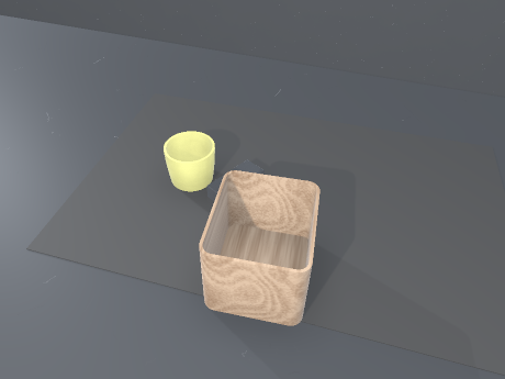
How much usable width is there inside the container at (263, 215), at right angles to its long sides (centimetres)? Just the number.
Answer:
9.2
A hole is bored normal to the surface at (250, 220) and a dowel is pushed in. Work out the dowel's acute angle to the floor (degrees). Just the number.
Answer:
0
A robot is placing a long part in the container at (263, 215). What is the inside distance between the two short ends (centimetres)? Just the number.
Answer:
10.4
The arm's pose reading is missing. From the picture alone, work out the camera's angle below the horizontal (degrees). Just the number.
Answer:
45
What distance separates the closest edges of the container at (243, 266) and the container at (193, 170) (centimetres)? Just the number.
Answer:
6.7
